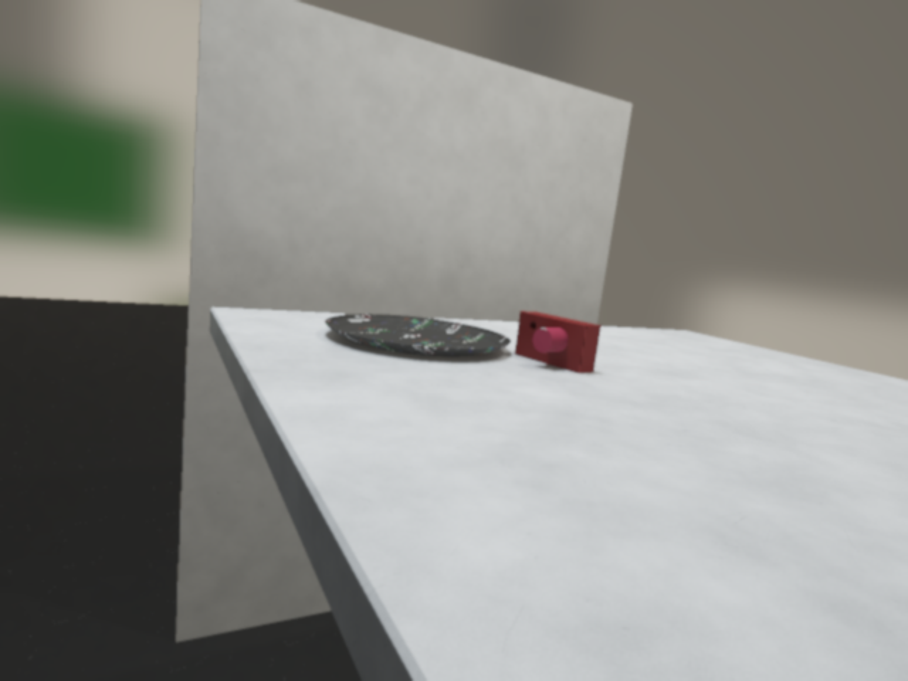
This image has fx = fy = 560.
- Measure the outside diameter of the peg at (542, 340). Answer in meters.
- ~0.022 meters
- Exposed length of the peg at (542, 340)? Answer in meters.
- ~0.023 meters
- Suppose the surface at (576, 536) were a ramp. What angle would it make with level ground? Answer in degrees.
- ~0°
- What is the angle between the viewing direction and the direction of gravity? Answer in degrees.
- ~81°
